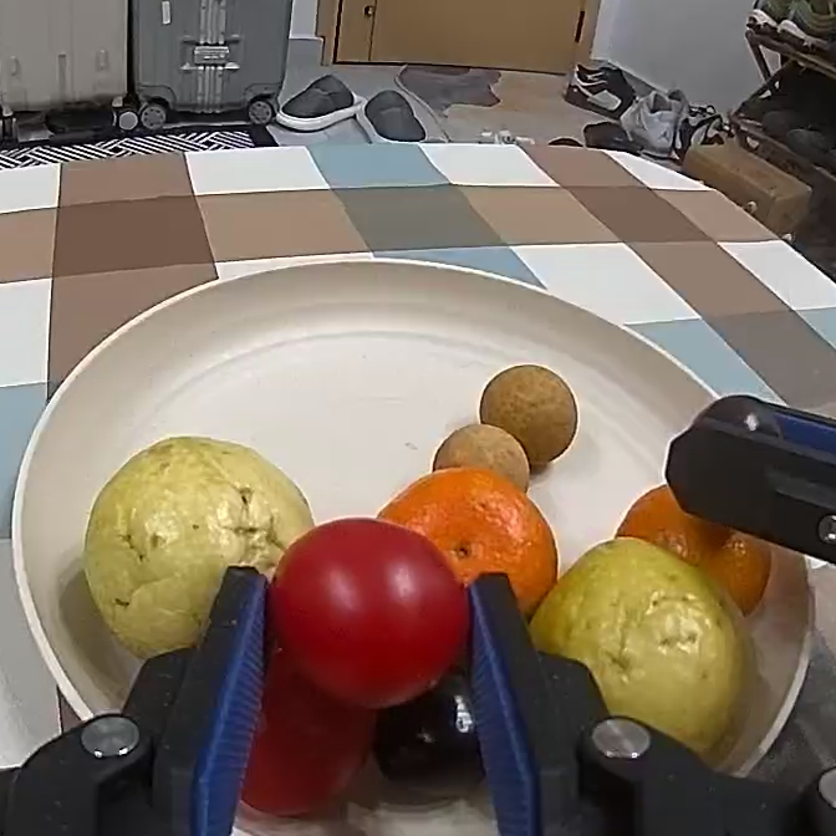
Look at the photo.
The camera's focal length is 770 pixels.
(1) Does the red tomato at (371, 610) measure less than 1 cm in width?
(A) Yes (B) No
Solution: (B) No
(2) What should the robot do to move the white plate at (336, 368) to where the red tomato at (371, 610) is? Give the distances along the camera's left/right, up/down and forward/back.
(A) right 1.0 cm; down 3.8 cm; back 13.5 cm (B) right 1.0 cm; up 3.8 cm; back 13.5 cm
Solution: (A) right 1.0 cm; down 3.8 cm; back 13.5 cm
